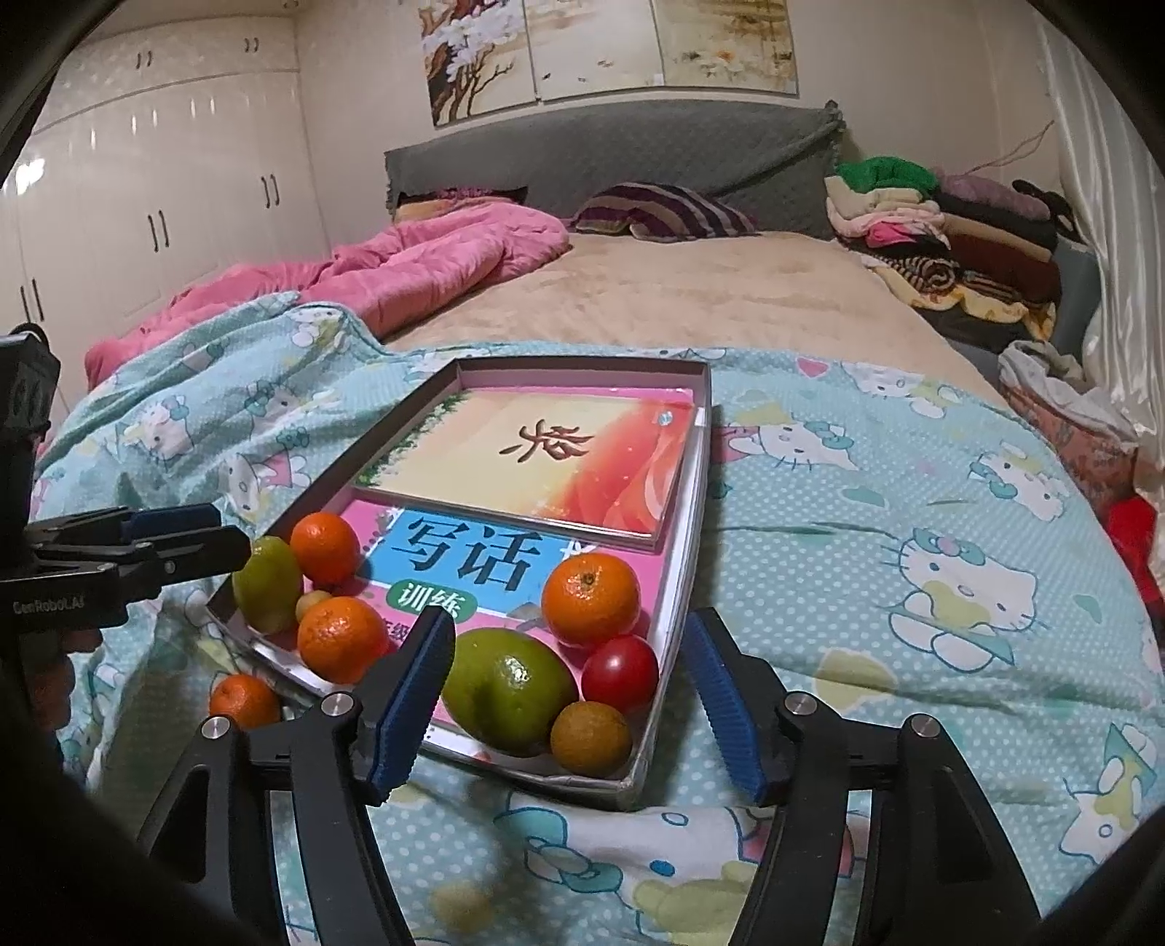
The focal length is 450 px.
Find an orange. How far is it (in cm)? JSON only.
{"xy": [592, 599], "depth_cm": 16.1}
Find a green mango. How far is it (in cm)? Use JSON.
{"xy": [508, 692], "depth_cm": 12.9}
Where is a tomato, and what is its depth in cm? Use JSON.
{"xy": [621, 674], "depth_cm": 14.0}
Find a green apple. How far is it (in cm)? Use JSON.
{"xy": [266, 584], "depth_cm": 17.7}
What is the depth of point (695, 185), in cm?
146.7
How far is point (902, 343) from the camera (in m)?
0.44
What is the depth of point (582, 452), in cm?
27.6
